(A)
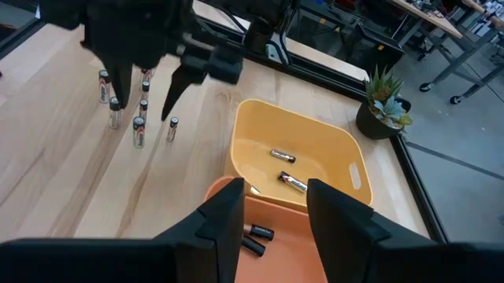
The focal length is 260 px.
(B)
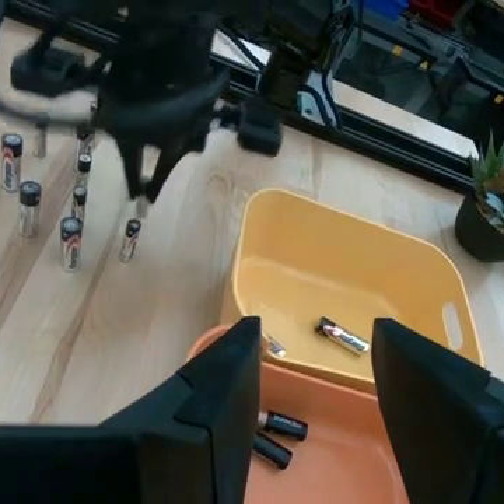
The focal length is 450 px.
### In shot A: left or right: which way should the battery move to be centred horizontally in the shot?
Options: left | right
right

